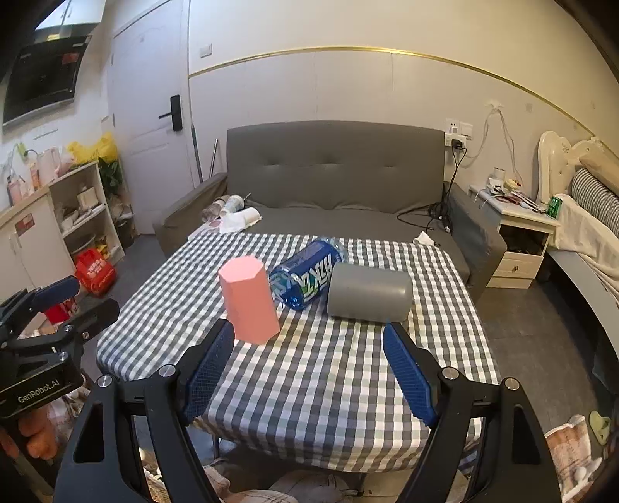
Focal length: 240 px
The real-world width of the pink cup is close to 5.5 cm.
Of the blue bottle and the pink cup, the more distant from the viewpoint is the blue bottle.
